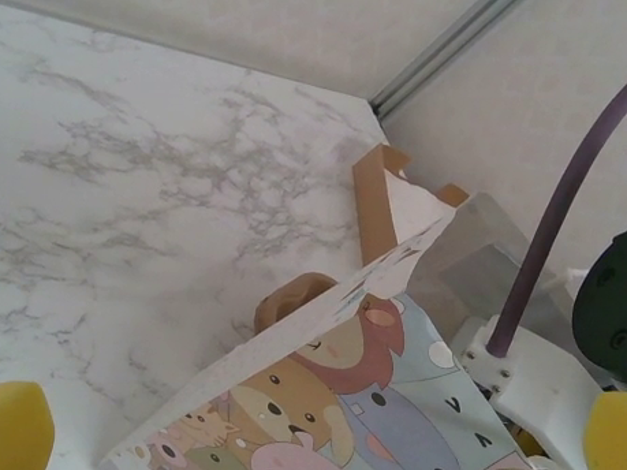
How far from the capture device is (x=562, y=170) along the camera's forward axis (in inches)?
29.19

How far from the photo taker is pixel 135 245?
44.4 cm

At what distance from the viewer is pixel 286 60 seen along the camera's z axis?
74.5 cm

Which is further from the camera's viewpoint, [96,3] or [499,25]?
[499,25]

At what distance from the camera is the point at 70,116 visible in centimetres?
46.8

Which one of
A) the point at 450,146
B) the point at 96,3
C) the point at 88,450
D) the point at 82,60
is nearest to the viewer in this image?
the point at 88,450

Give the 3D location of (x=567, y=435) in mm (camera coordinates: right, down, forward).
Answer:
(101, 79, 208)

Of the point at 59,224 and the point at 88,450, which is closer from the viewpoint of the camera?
the point at 88,450

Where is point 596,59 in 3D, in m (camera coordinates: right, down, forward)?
(0.375, -0.232, 0.709)

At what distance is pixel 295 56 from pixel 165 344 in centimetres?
48.0

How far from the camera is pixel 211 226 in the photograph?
510 mm

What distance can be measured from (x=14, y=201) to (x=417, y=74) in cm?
66.0

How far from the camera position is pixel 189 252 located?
47.7 centimetres

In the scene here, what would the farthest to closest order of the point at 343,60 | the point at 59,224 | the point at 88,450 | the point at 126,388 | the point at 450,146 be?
the point at 450,146, the point at 343,60, the point at 59,224, the point at 126,388, the point at 88,450

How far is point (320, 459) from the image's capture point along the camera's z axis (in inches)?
8.81

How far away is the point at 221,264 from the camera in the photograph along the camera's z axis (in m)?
0.49

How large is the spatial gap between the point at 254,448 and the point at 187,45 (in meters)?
0.53

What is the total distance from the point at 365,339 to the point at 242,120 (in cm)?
48.4

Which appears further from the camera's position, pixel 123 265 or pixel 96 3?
pixel 96 3

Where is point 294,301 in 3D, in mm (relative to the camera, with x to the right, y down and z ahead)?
(-16, 55, 442)

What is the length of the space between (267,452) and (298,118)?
0.54 m

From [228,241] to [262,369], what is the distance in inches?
12.23

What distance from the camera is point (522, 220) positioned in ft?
2.55
